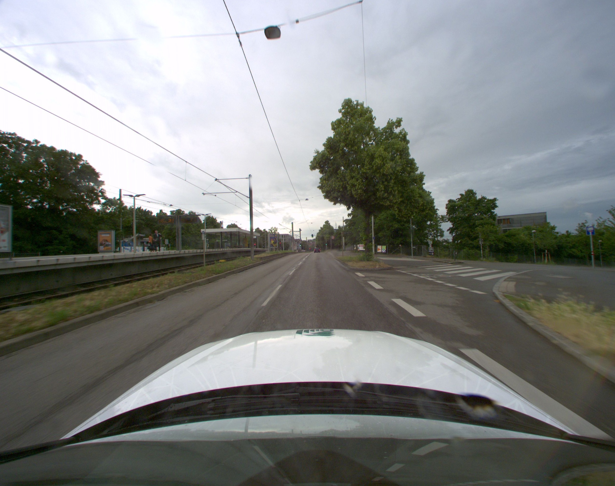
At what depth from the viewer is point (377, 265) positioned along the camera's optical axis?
13.7 m

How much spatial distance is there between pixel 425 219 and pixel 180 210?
58547 mm

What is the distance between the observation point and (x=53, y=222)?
29382mm

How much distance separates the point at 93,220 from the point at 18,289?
112 feet

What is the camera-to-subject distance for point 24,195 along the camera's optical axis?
1006 inches

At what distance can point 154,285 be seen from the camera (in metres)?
7.76

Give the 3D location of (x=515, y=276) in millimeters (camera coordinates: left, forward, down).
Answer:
(-8954, 10123, 1497)

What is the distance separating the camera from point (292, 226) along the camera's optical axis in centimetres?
5576

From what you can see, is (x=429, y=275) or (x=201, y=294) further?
(x=429, y=275)

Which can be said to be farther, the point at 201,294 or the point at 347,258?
the point at 347,258

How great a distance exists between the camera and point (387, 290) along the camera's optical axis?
286 inches

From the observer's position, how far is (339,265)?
15697 millimetres

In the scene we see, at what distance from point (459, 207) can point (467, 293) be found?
1594 inches

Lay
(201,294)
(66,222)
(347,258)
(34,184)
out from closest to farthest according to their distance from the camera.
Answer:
(201,294)
(347,258)
(34,184)
(66,222)

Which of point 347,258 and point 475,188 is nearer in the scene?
point 347,258

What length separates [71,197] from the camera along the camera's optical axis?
1145 inches

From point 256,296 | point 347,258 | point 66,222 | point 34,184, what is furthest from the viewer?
point 66,222

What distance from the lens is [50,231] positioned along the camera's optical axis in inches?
1143

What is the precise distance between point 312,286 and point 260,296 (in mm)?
2066

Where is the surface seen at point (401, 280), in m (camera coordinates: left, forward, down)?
(-3.56, 9.14, 1.52)

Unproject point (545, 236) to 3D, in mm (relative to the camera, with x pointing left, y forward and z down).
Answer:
(-42519, 41883, -876)

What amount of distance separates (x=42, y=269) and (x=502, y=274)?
18.9 meters

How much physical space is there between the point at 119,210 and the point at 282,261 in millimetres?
31817
